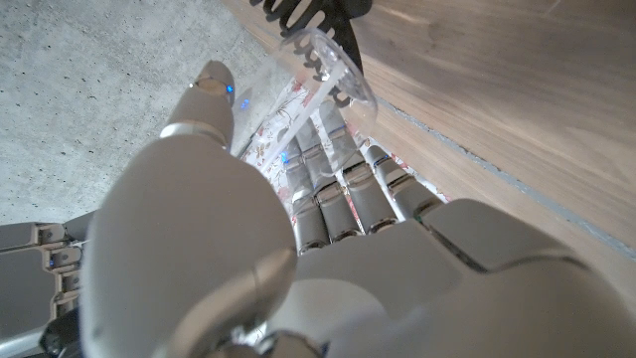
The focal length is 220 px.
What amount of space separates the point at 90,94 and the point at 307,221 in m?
0.79

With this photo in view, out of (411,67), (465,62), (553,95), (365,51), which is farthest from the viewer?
(365,51)

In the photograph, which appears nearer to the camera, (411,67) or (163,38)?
(411,67)

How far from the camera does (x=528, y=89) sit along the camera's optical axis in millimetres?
105

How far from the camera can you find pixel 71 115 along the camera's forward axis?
0.59 meters

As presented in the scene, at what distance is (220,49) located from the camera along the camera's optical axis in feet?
2.28

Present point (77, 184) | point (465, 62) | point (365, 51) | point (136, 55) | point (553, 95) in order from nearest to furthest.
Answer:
point (553, 95)
point (465, 62)
point (365, 51)
point (136, 55)
point (77, 184)

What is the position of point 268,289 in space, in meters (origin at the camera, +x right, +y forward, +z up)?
(-0.009, 0.045, -0.020)

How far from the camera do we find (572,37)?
75 mm

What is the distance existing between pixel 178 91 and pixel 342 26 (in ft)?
2.39

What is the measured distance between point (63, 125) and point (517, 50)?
91.0cm

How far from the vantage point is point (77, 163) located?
656mm

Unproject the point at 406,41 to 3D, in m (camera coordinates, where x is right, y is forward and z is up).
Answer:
(0.062, 0.145, 0.086)

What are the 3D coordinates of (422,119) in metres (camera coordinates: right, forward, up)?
(0.114, 0.229, 0.062)

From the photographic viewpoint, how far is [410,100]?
0.702 feet

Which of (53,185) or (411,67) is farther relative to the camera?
(53,185)

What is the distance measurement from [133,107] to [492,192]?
2.849ft

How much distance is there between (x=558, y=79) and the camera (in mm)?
90

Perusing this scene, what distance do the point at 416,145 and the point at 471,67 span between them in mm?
208

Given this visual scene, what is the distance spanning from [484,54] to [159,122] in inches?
33.57

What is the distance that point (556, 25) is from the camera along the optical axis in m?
0.08

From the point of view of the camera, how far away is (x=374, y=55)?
7.65 inches

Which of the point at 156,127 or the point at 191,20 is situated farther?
the point at 156,127
